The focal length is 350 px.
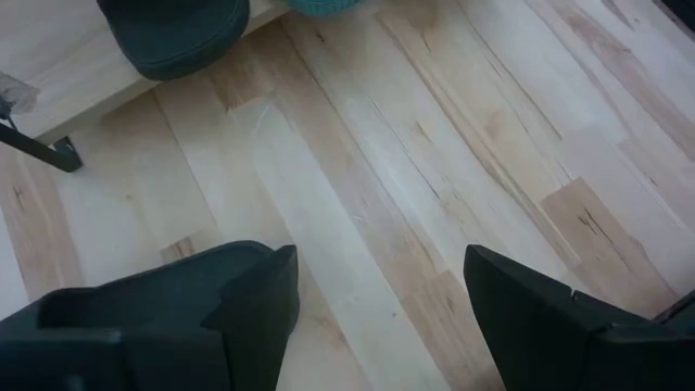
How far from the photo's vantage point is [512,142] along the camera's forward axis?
11.22 inches

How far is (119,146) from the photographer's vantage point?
0.906 feet

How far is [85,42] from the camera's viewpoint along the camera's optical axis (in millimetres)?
251

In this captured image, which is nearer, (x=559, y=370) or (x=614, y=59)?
(x=559, y=370)

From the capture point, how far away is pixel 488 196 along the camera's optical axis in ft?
0.892

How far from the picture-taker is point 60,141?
26.1cm

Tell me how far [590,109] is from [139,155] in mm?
371

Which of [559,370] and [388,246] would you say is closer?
[559,370]

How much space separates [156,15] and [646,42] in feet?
1.323

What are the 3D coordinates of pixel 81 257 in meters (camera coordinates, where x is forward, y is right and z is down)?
(0.251, -0.192, 0.043)

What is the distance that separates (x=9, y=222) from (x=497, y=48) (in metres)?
0.413

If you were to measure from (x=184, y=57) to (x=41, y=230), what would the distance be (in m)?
0.169

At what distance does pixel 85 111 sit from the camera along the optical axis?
0.778 ft

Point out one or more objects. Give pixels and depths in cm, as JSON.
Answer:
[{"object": "dark slide", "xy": [175, 34], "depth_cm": 22.0}]

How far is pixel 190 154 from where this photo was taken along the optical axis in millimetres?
276

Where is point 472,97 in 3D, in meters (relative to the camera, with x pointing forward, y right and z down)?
(0.296, 0.104, -0.085)

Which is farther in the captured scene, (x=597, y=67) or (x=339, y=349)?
(x=597, y=67)

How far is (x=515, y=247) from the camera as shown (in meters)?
0.261
